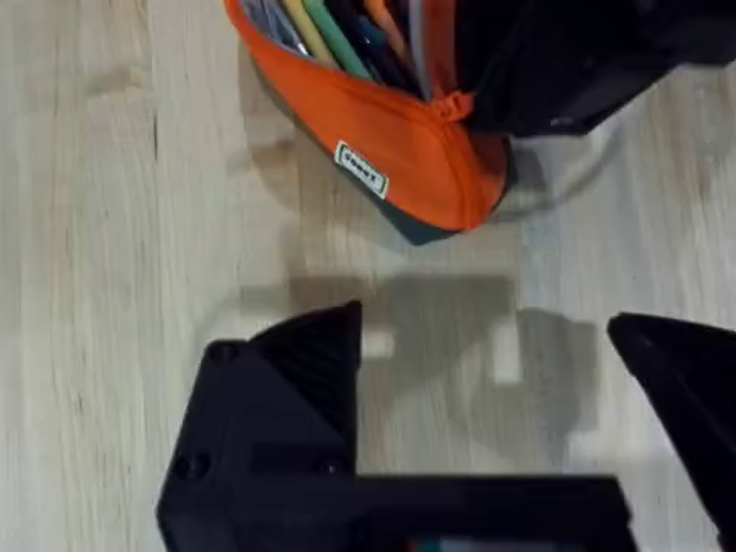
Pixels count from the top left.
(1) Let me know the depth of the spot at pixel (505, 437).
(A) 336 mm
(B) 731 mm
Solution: (A)
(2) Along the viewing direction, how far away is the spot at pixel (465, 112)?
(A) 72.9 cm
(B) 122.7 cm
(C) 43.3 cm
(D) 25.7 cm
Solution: (D)
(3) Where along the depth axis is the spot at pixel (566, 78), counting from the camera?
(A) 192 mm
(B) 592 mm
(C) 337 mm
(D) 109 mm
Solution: (A)
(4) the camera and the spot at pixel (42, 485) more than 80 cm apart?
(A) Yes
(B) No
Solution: (B)
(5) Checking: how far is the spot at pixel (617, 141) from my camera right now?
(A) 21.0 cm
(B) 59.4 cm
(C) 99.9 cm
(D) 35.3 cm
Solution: (D)
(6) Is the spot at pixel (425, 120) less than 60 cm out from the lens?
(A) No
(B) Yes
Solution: (B)
